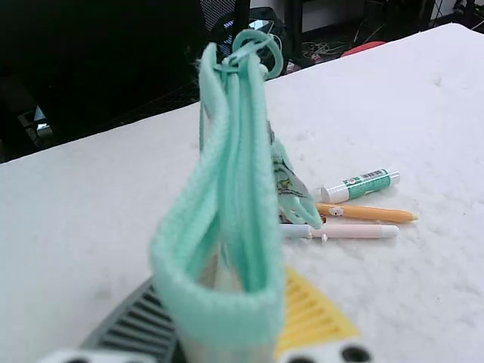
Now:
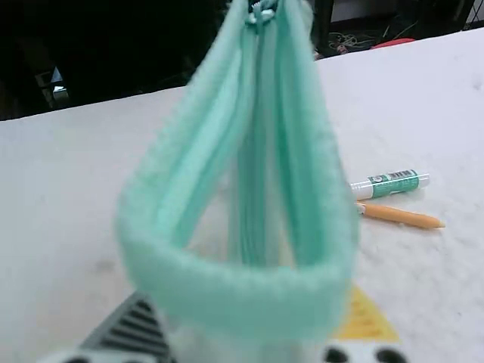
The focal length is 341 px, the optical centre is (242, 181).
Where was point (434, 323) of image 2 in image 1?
[415, 310]
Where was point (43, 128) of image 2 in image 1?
[31, 168]
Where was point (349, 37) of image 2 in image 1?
[322, 45]
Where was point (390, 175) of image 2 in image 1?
[363, 176]
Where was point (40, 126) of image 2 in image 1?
[28, 167]
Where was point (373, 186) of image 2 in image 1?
[348, 188]
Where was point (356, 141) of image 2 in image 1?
[330, 147]
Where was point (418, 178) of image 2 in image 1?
[389, 176]
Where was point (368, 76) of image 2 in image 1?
[336, 84]
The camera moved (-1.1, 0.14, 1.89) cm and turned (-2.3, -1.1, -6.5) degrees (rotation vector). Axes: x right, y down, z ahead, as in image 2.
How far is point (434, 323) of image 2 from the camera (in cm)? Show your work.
Match in image 1: (415, 310)
Lens distortion: small
With the camera's turn undone = (415, 310) rotated by (2.3, 1.1, 6.5) degrees = (406, 315)
Disparity in x = 406 - 434 = -28 px
Pixels from centre = 406 - 242 = 164 px
Depth = (focal length × move right - pixels from centre × move ahead) / disparity = (341 × (-1.1) - 164 × 1.89) / (-28) = (-375.1 - 309.96) / (-28) = -685.06 / (-28) = 24.5 cm
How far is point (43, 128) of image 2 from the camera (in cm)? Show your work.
Match in image 1: (31, 168)
Lens distortion: small
With the camera's turn undone = (31, 168) rotated by (2.3, 1.1, 6.5) degrees = (43, 131)
Disparity in y = 131 - 128 = 3 px, too small to triangulate
Estimated depth ≈ 42.7 cm
